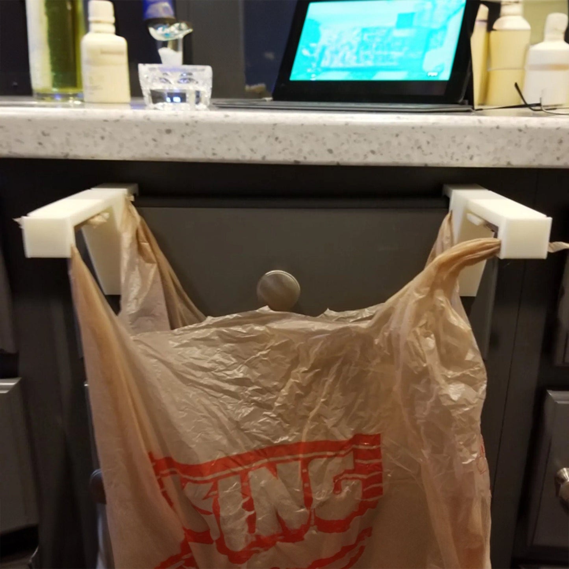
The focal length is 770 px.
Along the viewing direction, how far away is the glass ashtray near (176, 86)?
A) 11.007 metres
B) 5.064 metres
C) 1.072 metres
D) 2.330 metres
C) 1.072 metres
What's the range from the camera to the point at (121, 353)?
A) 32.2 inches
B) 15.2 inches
A) 32.2 inches
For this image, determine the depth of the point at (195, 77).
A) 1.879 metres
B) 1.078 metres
B) 1.078 metres
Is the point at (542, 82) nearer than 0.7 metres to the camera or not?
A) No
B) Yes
A) No
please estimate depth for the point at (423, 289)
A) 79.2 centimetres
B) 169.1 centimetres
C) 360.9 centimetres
A) 79.2 centimetres
